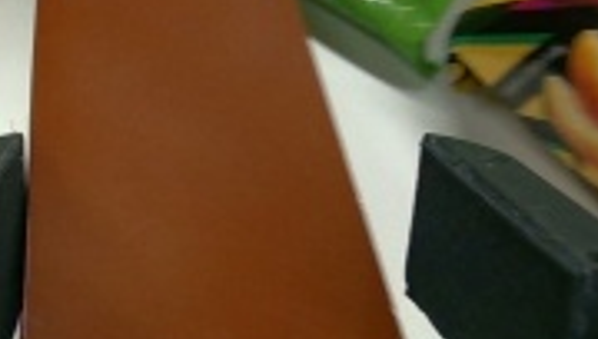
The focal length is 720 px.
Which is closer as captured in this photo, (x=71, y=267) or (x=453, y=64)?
(x=71, y=267)

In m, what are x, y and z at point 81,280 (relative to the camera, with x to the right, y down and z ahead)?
(-0.025, 0.013, 0.081)

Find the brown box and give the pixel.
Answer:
(187, 240)

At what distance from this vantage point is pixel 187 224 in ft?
0.291

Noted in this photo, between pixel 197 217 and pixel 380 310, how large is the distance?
0.024 meters

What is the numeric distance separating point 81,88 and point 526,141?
136 millimetres

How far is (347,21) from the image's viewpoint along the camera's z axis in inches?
8.38

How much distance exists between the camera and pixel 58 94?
0.316 ft

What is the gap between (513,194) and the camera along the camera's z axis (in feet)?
0.289

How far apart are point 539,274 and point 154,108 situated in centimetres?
5.2

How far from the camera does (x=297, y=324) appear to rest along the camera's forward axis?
8.4 centimetres

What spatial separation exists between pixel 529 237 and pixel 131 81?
0.056 m

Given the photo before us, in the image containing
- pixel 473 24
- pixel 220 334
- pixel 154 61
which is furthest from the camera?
pixel 473 24

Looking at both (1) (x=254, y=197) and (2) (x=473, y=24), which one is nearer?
(1) (x=254, y=197)

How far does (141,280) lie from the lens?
83 millimetres

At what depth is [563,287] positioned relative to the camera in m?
0.076

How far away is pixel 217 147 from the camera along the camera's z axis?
0.317ft

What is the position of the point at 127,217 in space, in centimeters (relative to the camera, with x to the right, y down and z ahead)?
(-2.1, 0.6, 8.7)
